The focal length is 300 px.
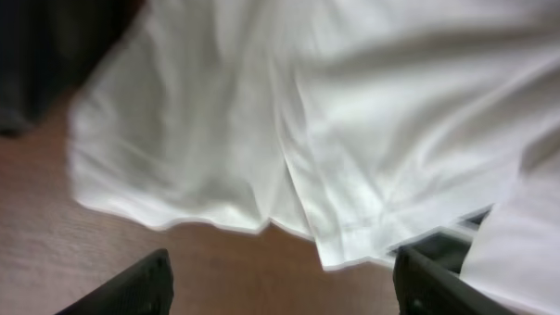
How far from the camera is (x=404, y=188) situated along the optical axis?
161mm

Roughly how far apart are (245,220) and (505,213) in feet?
0.467

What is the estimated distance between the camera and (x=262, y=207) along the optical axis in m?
0.169

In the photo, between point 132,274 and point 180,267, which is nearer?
point 132,274

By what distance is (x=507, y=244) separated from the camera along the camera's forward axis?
162 millimetres

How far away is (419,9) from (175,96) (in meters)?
0.131

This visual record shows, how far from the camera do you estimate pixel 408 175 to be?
15.9 centimetres

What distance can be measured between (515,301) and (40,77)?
27.0cm

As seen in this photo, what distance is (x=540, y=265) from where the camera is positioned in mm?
162

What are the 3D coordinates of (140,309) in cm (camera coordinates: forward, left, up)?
(7.8, 3.6, -3.9)

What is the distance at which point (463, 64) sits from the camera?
14.7cm

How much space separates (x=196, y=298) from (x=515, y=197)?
0.190m

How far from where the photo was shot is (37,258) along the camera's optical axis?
0.186 metres

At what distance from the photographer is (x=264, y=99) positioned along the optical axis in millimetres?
158

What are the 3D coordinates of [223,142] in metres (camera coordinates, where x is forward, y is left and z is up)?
(0.164, 0.030, 0.008)

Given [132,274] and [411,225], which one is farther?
[411,225]

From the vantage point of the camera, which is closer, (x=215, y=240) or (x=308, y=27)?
(x=308, y=27)

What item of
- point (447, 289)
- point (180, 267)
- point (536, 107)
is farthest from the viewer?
point (180, 267)

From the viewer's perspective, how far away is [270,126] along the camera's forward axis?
161mm

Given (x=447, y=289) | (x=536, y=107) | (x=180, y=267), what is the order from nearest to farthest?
(x=447, y=289) → (x=536, y=107) → (x=180, y=267)

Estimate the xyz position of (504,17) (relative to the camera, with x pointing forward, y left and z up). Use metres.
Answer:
(0.142, -0.109, 0.068)

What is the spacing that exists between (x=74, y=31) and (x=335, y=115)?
0.130m
